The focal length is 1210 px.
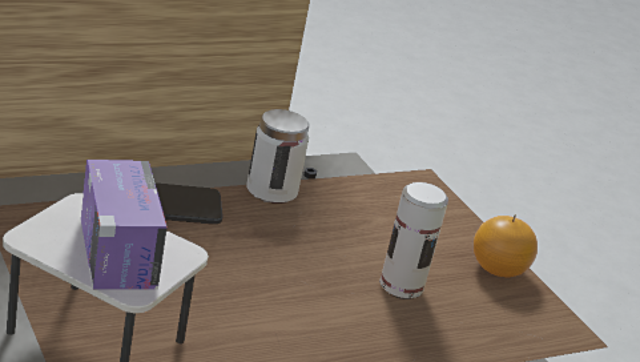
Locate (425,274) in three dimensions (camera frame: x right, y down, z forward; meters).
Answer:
(0.122, 0.109, 1.419)

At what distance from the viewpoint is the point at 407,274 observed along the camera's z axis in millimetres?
1408

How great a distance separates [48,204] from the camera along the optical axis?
1463mm

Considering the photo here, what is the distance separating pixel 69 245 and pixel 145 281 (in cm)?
10.0

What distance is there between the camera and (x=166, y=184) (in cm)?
154.0

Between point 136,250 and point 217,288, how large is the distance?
0.263m

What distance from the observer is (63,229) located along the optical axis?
1.217 meters

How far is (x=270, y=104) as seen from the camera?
1.915 m

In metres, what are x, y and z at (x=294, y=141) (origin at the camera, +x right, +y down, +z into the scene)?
(-0.032, -0.050, 1.522)

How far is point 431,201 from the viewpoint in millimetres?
1369

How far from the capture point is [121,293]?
1143 mm

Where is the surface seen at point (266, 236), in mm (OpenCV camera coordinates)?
(-66, 68, 1493)

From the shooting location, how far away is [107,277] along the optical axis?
113.6cm

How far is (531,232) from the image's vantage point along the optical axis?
4.890ft
